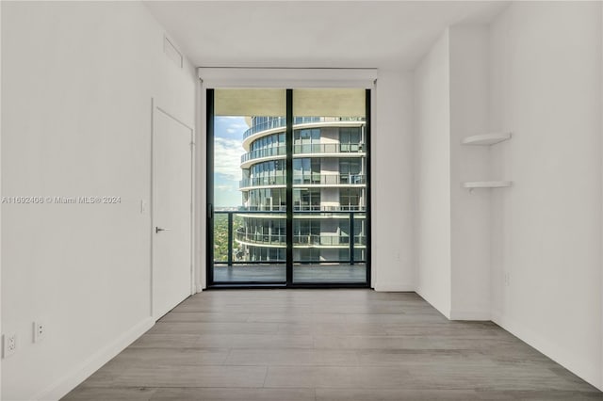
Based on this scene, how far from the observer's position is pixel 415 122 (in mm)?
4227

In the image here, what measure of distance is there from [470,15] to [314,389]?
10.5 feet

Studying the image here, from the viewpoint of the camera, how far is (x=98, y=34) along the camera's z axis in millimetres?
2273

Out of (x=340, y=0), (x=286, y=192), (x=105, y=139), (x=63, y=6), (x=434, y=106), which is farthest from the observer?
(x=286, y=192)

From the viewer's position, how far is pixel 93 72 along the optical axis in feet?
7.30

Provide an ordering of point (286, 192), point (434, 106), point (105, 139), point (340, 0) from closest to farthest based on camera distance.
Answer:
point (105, 139) → point (340, 0) → point (434, 106) → point (286, 192)

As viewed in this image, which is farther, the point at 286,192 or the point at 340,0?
the point at 286,192

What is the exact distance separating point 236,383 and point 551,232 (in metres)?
2.25

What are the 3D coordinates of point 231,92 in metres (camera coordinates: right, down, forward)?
(-0.88, -1.36, 4.48)

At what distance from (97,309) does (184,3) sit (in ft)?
7.88

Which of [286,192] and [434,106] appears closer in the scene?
[434,106]

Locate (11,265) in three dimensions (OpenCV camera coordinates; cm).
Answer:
(-131, 30, 161)

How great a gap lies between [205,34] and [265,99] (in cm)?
121

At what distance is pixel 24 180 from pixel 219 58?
277cm

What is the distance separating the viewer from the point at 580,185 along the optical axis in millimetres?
2156

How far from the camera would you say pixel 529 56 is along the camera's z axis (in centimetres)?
266

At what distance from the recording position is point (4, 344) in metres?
1.57

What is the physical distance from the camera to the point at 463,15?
121 inches

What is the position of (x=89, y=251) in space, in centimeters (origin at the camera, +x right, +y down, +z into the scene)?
(-129, 31, 217)

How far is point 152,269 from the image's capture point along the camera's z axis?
3.02 metres

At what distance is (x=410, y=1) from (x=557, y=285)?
2.38m

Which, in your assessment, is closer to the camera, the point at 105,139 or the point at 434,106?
the point at 105,139

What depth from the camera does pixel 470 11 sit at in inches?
119
